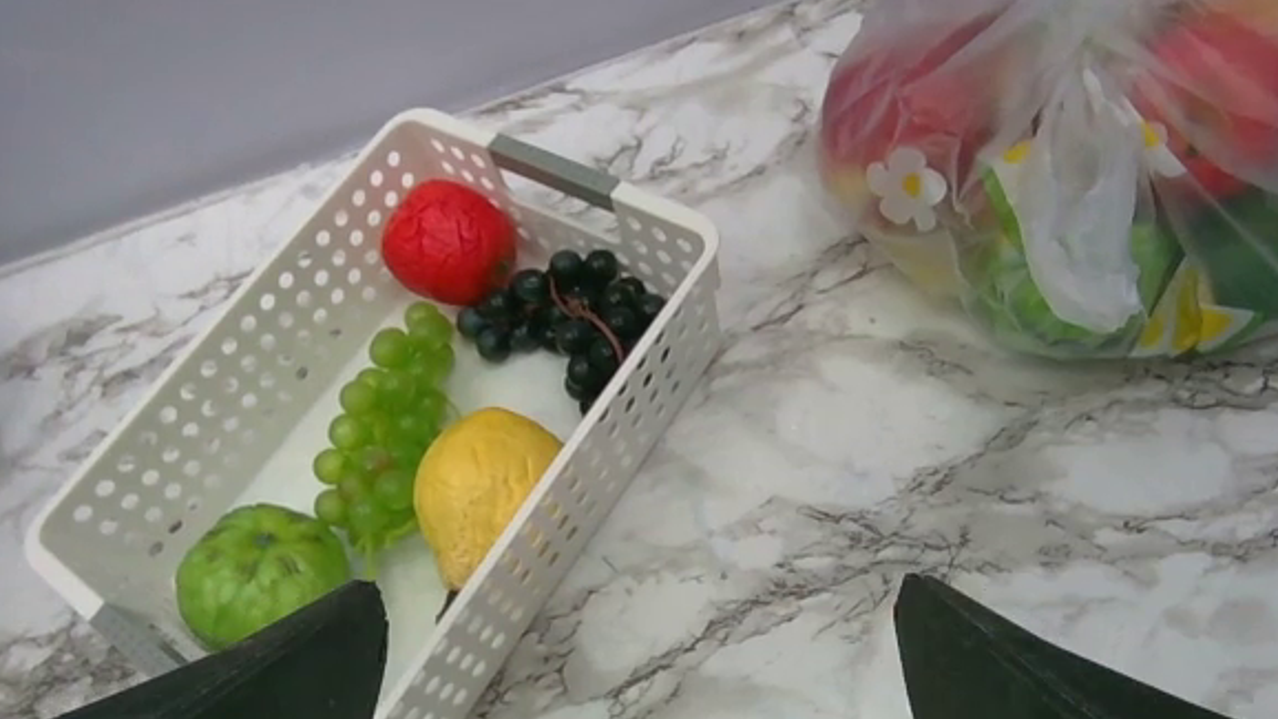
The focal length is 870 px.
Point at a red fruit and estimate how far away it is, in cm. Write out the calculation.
Location: (449, 240)
Edge pixels: (392, 215), (509, 274)
Apparent size = sqrt((509 - 392)^2 + (274 - 215)^2) = 131 px
Actual size ≈ 6.7 cm
Distance from the camera = focal length * actual size / apparent size = 870 * 6.7 / 131 = 44.5 cm
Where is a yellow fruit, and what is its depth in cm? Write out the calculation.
Location: (483, 465)
Edge pixels: (427, 543), (518, 415)
Apparent size = sqrt((518 - 427)^2 + (543 - 415)^2) = 157 px
Actual size ≈ 7.0 cm
Distance from the camera = focal length * actual size / apparent size = 870 * 7.0 / 157 = 38.8 cm
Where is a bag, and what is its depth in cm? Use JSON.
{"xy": [1106, 149], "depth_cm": 31.4}
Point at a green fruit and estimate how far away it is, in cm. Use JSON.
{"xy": [266, 560], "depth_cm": 38.3}
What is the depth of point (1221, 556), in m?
0.376
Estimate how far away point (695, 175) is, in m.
0.517
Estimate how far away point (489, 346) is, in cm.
47.2
